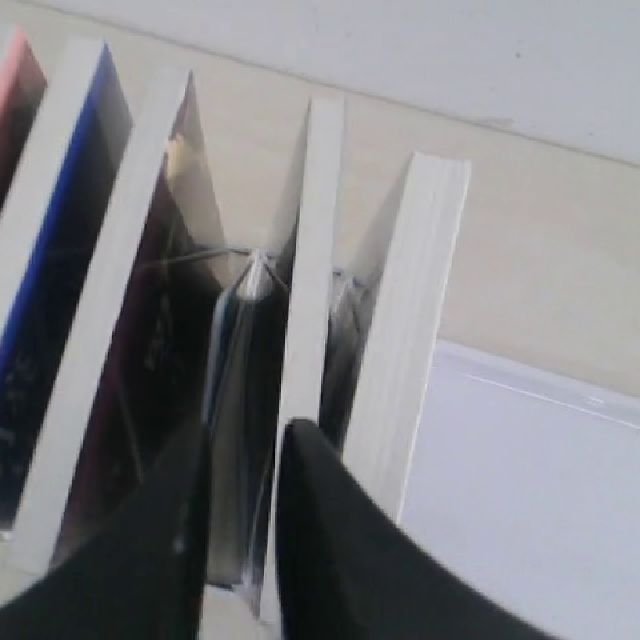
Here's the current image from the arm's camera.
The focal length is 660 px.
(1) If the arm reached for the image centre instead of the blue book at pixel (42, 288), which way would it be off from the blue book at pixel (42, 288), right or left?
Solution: Right.
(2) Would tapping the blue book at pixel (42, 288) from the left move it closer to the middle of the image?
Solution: Yes.
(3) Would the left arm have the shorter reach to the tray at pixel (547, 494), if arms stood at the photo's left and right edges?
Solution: No.
